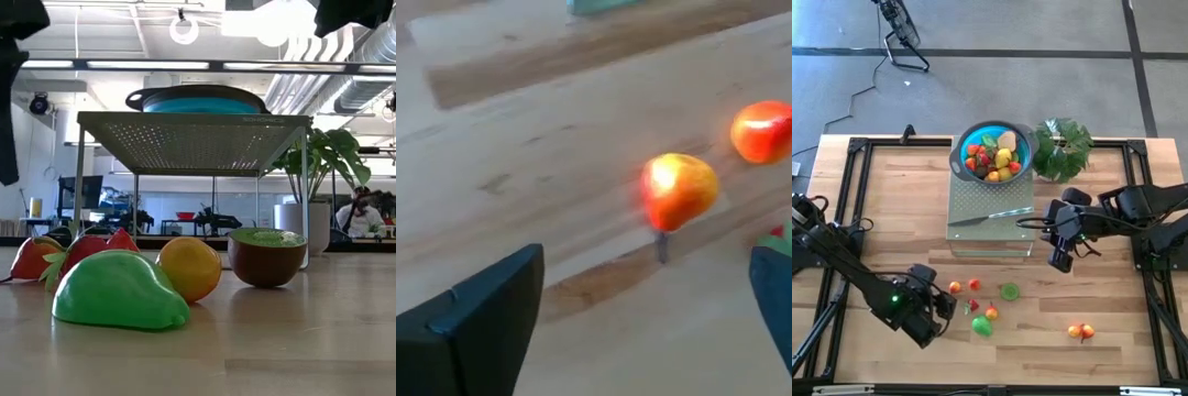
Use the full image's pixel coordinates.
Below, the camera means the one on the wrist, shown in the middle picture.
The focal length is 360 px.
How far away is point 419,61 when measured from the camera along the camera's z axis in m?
0.159

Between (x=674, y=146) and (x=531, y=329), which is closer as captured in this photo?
(x=531, y=329)

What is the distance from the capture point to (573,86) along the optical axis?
6.61 inches

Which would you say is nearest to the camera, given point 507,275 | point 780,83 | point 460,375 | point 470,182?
point 460,375

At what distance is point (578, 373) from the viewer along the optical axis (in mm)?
153

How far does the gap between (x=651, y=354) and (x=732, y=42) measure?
16.2cm

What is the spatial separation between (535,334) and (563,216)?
0.171 ft

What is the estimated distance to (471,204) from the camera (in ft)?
0.508

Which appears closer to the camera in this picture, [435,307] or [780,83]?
[435,307]

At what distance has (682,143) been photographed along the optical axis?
0.173m

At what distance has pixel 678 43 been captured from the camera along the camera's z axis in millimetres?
179

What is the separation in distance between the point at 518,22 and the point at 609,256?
0.116 metres

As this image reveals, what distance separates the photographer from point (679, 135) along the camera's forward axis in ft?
0.568

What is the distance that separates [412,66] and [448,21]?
2.6cm

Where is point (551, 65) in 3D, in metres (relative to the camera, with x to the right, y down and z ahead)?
(-0.020, -0.062, 0.168)

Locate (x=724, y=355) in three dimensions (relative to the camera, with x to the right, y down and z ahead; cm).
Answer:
(6.1, 7.4, 16.3)

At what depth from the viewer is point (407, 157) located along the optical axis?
6.03 inches
